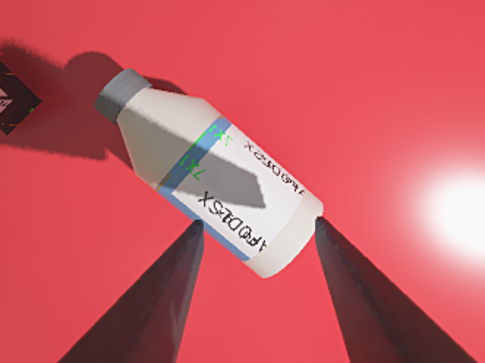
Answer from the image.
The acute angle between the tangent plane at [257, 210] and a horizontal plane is 10°.
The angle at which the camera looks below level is 79°.
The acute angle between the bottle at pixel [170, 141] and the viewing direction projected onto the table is 52°.
